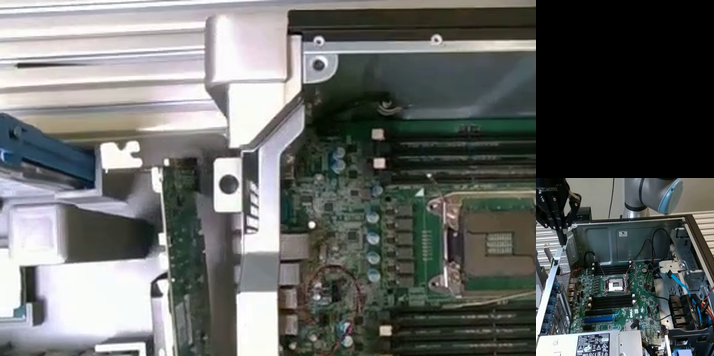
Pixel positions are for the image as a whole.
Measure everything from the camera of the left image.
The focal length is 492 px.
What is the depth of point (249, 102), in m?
0.208
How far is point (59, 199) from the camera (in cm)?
36.2
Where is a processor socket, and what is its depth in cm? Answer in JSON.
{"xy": [496, 244], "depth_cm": 35.3}
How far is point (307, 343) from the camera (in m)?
0.352
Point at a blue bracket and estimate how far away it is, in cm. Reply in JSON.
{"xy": [4, 151], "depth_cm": 23.8}
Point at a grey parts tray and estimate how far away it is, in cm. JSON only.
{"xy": [91, 300], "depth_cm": 36.3}
